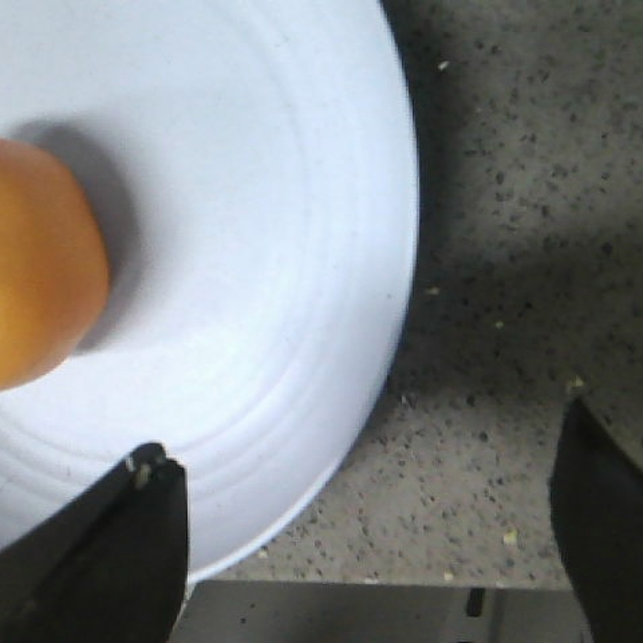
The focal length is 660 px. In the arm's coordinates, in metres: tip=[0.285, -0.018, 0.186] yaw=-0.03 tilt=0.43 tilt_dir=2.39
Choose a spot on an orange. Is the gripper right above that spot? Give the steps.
Orange: at (16, 261)
Going straight down, the gripper lands at: (455, 393)
Gap right in the picture ≈ -0.101 m
Gap up in the picture ≈ 0.041 m
Picture right, in the arm's axes = (cos(yaw), sin(yaw)) = (cos(-0.03), sin(-0.03)) = (1.000, -0.030)
Picture up, in the arm's axes = (-sin(yaw), cos(yaw)) = (0.030, 1.000)
Move = gap right * picture right + gap up * picture up = -0.101 * (1.000, -0.030) + 0.041 * (0.030, 1.000) = (-0.100, 0.044) m
New position = tip + move = (0.285, -0.018) + (-0.100, 0.044) = (0.185, 0.026) m
Distance to move = sqrt((-0.100)^2 + 0.044^2) = 0.109 m
Lined up (within 0.02 m)? 0.109 >= 0.02, so no
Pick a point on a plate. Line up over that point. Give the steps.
Plate: at (235, 137)
Going straight down, the gripper lands at: (455, 393)
Gap right in the picture ≈ -0.064 m
Gap up in the picture ≈ 0.076 m
Picture right, in the arm's axes = (cos(yaw), sin(yaw)) = (cos(-0.03), sin(-0.03)) = (1.000, -0.030)
Picture up, in the arm's axes = (-sin(yaw), cos(yaw)) = (0.030, 1.000)
Move = gap right * picture right + gap up * picture up = -0.064 * (1.000, -0.030) + 0.076 * (0.030, 1.000) = (-0.062, 0.078) m
New position = tip + move = (0.285, -0.018) + (-0.062, 0.078) = (0.223, 0.060) m
Distance to move = sqrt((-0.062)^2 + 0.078^2) = 0.100 m
Lined up before the move (within 0.02 m)? 0.100 >= 0.02, so no
